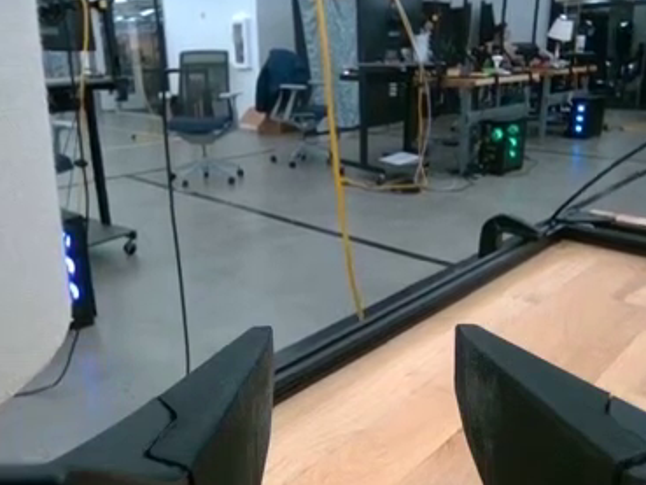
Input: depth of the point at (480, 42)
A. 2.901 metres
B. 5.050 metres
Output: B
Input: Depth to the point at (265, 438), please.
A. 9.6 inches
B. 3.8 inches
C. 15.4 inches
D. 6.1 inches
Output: B
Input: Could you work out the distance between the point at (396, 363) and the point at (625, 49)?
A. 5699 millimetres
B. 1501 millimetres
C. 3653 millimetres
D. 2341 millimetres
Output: A
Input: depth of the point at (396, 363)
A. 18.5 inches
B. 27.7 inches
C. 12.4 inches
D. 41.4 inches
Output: A
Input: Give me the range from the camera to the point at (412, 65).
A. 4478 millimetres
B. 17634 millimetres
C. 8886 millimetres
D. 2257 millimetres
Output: A
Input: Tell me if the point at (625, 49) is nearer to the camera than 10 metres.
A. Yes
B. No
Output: A
